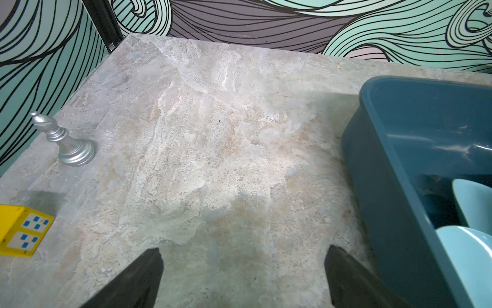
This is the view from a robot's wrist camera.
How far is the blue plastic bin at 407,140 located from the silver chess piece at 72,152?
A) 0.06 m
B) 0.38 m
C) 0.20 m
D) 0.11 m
B) 0.38 m
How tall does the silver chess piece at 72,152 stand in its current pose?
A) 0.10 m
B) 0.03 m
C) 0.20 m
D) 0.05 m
D) 0.05 m
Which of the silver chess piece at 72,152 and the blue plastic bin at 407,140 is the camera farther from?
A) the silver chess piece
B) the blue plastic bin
B) the blue plastic bin
